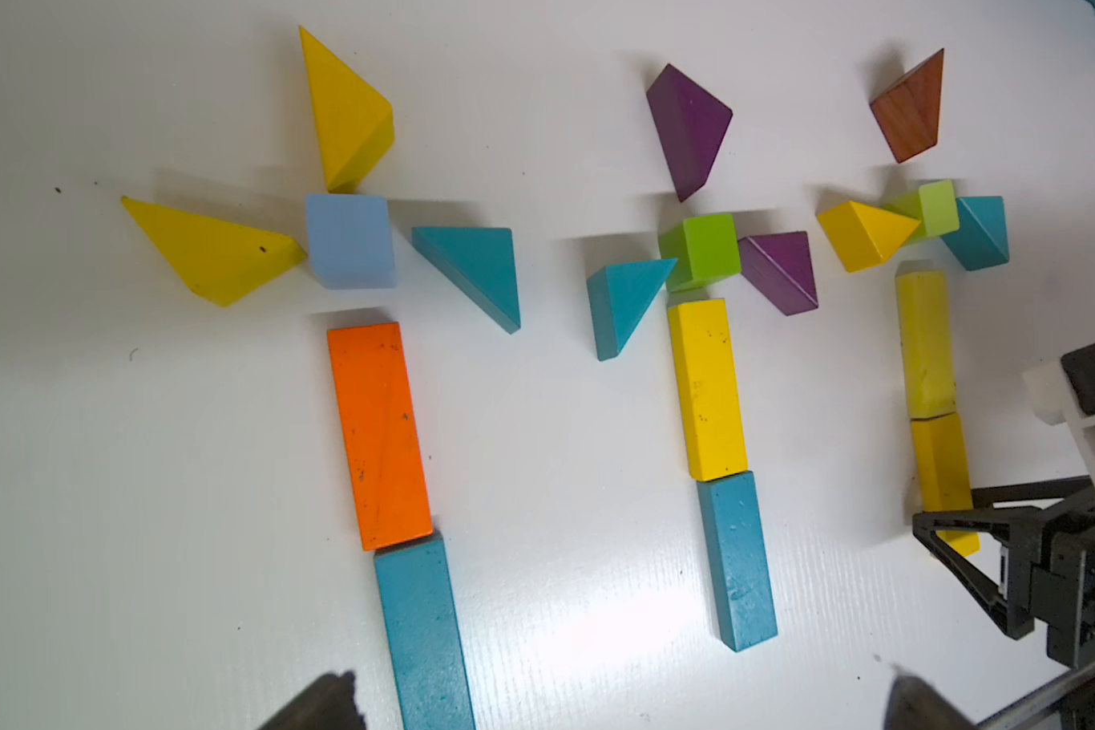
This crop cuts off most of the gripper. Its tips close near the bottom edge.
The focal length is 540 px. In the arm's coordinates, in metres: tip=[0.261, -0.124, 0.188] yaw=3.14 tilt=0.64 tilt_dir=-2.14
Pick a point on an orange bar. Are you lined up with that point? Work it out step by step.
Orange bar: pixel (363, 349)
Spot straight below the gripper: (485, 532)
Error right in the image ≈ -0.054 m
Error up in the image ≈ 0.078 m
Image right, in the arm's axes = (cos(yaw), sin(yaw)) = (cos(3.14), sin(3.14)) = (-1.000, 0.002)
Image up, in the arm's axes = (-sin(yaw), cos(yaw)) = (-0.002, -1.000)
Move = error right × image right + error up × image up = -0.054 × (-1.000, 0.002) + 0.078 × (-0.002, -1.000) = (0.054, -0.078) m
New position = tip + move = (0.261, -0.124) + (0.054, -0.078) = (0.315, -0.202) m
Distance to move = √(0.054² + (-0.078)²) = 0.095 m
Lined up (within 0.02 m)? 0.095 ≥ 0.02, so no
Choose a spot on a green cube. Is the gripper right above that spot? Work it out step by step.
Green cube: pixel (700, 242)
Spot straight below the gripper: (485, 532)
Error right in the image ≈ 0.099 m
Error up in the image ≈ 0.134 m
Image right, in the arm's axes = (cos(yaw), sin(yaw)) = (cos(3.14), sin(3.14)) = (-1.000, 0.002)
Image up, in the arm's axes = (-sin(yaw), cos(yaw)) = (-0.002, -1.000)
Move = error right × image right + error up × image up = 0.099 × (-1.000, 0.002) + 0.134 × (-0.002, -1.000) = (-0.099, -0.134) m
New position = tip + move = (0.261, -0.124) + (-0.099, -0.134) = (0.162, -0.258) m
Distance to move = √((-0.099)² + (-0.134)²) = 0.167 m
Lined up (within 0.02 m)? 0.167 ≥ 0.02, so no
